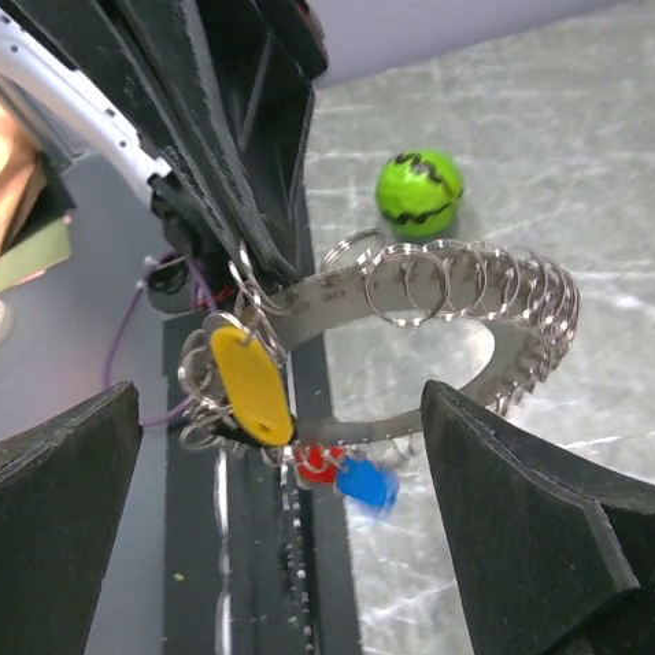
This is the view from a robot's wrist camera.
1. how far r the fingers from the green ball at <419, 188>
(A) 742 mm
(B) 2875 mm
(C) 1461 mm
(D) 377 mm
D
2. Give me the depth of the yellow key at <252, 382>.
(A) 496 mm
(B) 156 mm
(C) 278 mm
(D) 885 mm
B
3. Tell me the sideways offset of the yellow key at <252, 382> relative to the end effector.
Left by 8 mm.
